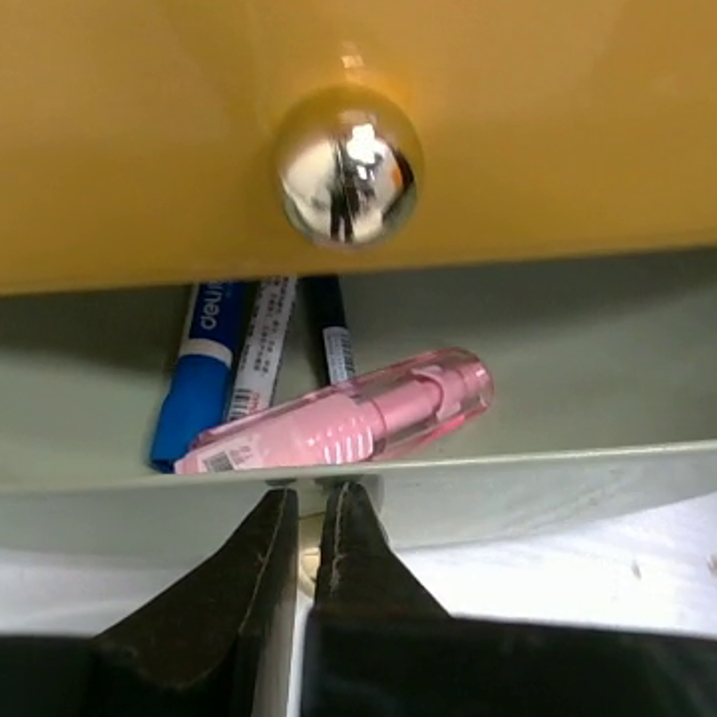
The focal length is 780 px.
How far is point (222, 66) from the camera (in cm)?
10.6
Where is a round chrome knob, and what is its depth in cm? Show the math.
Pixel: (349, 146)
Opposite edges: (348, 88), (348, 245)
Apparent size = 245 - 88 = 157 px
Actual size ~ 2.2 cm
Depth = focal length * actual size / apparent size = 780 * 2.2 / 157 = 10.9 cm
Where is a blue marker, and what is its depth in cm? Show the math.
Pixel: (194, 405)
Opposite edges: (173, 369), (227, 384)
Apparent size = sqrt((227 - 173)**2 + (384 - 369)**2) = 56 px
Actual size ~ 1.5 cm
Depth = focal length * actual size / apparent size = 780 * 1.5 / 56 = 20.9 cm
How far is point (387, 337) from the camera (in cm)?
23.8
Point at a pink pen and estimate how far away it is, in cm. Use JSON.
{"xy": [389, 411], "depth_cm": 20.2}
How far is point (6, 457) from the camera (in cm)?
20.4
